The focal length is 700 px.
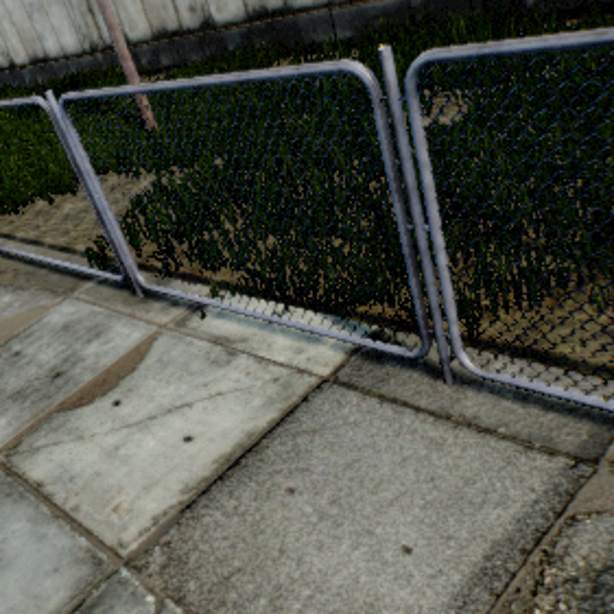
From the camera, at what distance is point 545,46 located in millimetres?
3268

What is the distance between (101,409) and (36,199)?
8066mm

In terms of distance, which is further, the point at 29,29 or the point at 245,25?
the point at 29,29

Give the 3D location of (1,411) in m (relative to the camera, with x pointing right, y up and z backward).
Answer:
(-2.86, -0.99, -6.13)

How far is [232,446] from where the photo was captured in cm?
488

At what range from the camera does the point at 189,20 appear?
57.3 feet

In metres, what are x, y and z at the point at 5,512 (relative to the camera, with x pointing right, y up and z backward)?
(-2.27, -1.55, -4.88)

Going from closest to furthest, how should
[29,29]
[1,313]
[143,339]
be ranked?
[143,339]
[1,313]
[29,29]

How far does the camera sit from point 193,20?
684 inches

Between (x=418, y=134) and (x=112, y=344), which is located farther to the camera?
(x=112, y=344)

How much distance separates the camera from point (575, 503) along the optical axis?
3806 millimetres

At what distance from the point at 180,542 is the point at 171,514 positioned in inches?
11.0

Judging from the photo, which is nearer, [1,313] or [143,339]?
[143,339]

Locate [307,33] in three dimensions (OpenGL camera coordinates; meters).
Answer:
(-0.12, 5.63, -15.34)

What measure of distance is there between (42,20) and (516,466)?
72.7 feet

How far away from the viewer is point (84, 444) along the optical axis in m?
5.36

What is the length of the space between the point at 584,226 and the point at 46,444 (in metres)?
4.81

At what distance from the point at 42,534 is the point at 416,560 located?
102 inches

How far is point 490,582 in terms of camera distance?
3509 millimetres

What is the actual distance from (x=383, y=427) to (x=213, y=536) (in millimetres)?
1333

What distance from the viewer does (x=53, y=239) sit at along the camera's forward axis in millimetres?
10396

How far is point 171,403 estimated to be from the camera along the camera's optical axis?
5543 millimetres

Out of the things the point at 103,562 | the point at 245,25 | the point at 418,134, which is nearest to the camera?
the point at 418,134
